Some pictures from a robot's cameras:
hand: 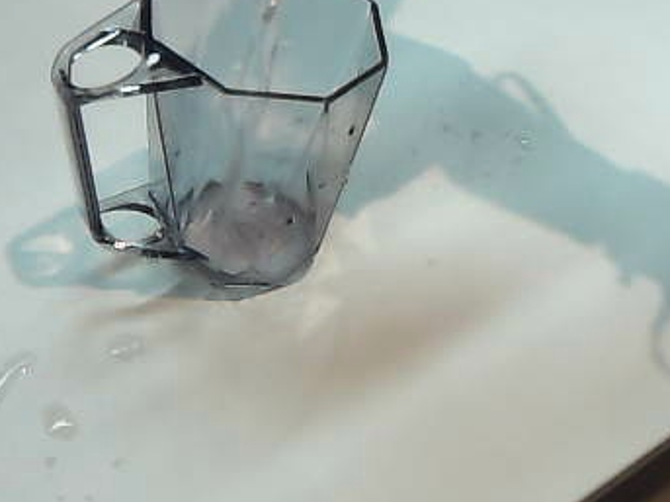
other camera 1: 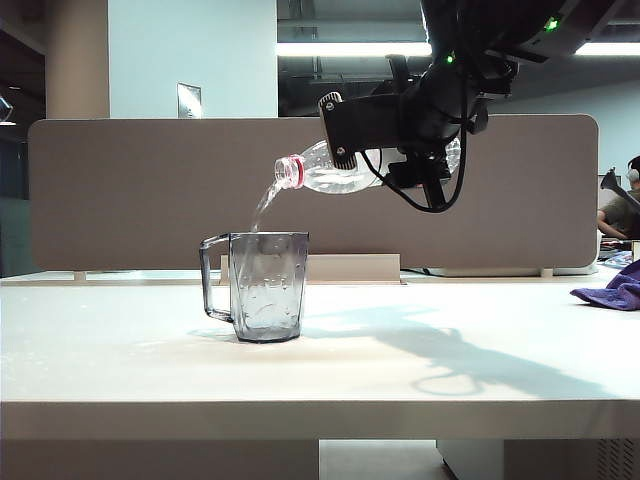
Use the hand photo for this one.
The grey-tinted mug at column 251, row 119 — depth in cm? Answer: 29.2
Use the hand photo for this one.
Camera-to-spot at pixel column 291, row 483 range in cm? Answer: 30.4
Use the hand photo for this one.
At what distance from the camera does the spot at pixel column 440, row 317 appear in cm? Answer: 36.4
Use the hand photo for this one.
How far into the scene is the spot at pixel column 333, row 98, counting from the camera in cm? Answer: 28.8
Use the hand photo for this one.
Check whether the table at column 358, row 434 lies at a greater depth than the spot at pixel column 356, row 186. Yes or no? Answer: No
